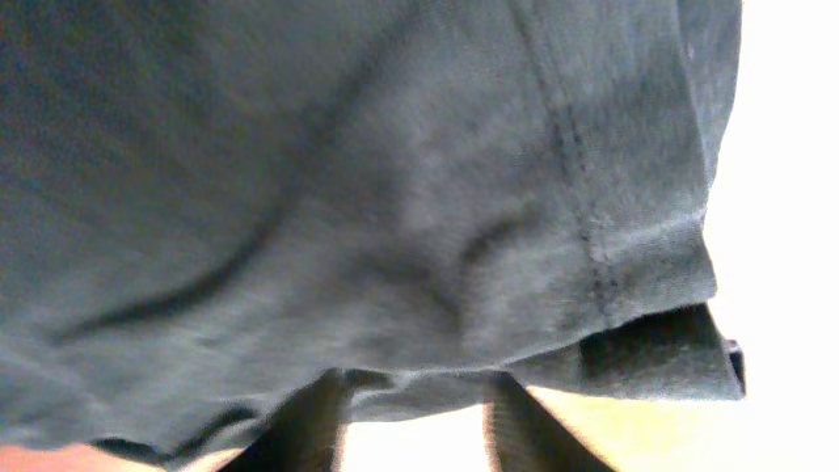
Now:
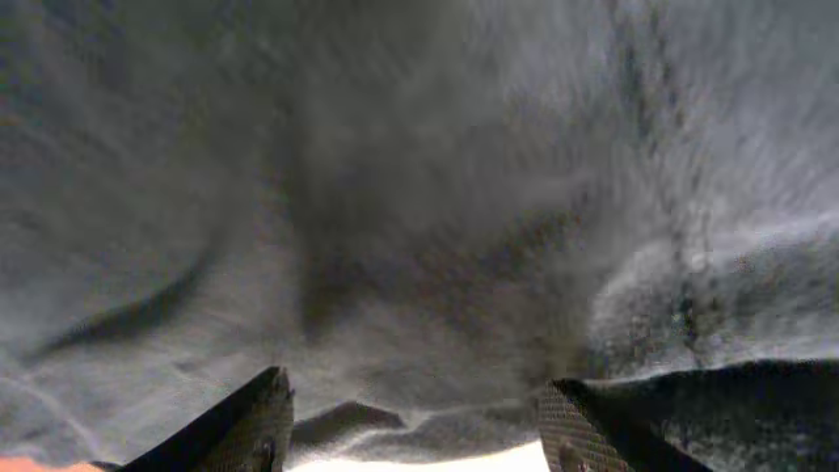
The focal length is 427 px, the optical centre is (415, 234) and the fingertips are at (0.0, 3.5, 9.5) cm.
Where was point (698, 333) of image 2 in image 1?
[605, 302]
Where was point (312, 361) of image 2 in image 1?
[326, 333]
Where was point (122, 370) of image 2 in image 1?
[151, 346]
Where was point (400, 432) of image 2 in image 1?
[390, 392]
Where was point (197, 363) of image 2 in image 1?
[220, 339]
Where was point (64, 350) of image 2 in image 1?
[97, 330]
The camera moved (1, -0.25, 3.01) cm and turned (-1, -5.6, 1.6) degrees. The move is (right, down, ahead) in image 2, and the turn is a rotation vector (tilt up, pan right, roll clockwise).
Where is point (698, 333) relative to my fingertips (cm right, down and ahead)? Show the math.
Match in image 1: (605, 302)
Lens distortion: small
With the camera's turn undone = (605, 302) rotated by (1, 5.6, -1.6) degrees = (659, 291)
Disparity in y = 291 − 333 = -42 px
Pixels from centre = 291 − 234 = 57 px
Depth = (focal length × move down − pixels from centre × move ahead) ÷ disparity = (427 × (-0.25) − 57 × 3.01) ÷ (-42) = (-106.75 − 171.57) ÷ (-42) = -278.32 ÷ (-42) = 6.6 cm
Right of the camera = (x − centre x) × depth ÷ focal length = (698 − 415) × 6.6 ÷ 427 = 4.4 cm
Down from the camera = (y − centre y) × depth ÷ focal length = (333 − 234) × 6.6 ÷ 427 = 1.5 cm
Offset = (right, down, depth) − fingertips = (4.4, 1.5, 6.6) − (0.0, 3.5, 9.5) = (4.4, -2.0, -2.9) cm
Would closing now pinch that exact spot? no
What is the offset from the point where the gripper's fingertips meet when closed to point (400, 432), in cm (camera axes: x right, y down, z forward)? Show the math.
Match in image 1: (390, 392)
Lens distortion: small
With the camera's turn undone = (390, 392) rotated by (1, 5.6, -1.6) degrees = (436, 384)
Disparity in y = 384 − 432 = -48 px
Pixels from centre = 384 − 234 = 150 px
Depth = (focal length × move down − pixels from centre × move ahead) ÷ disparity = (427 × (-0.25) − 150 × 3.01) ÷ (-48) = (-106.75 − 451.5) ÷ (-48) = -558.25 ÷ (-48) = 11.6 cm
Right of the camera = (x − centre x) × depth ÷ focal length = (400 − 415) × 11.6 ÷ 427 = -0.4 cm
Down from the camera = (y − centre y) × depth ÷ focal length = (432 − 234) × 11.6 ÷ 427 = 5.4 cm
Offset = (right, down, depth) − fingertips = (-0.4, 5.4, 11.6) − (0.0, 3.5, 9.5) = (-0.4, 1.9, 2.1) cm
Would closing now pinch that exact spot? no
